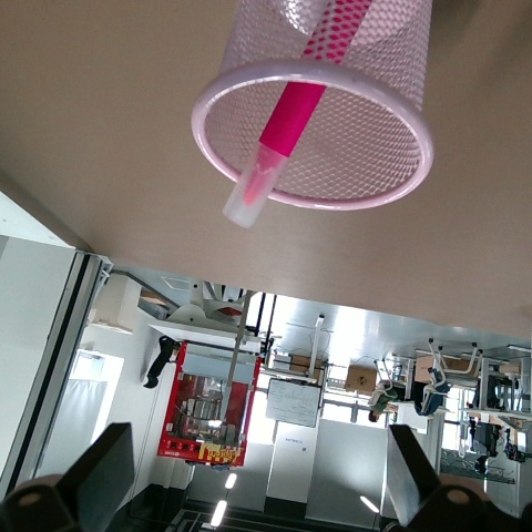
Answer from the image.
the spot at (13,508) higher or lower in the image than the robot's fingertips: lower
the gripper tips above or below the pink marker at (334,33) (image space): below
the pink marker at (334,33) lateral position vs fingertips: 0.023 m right
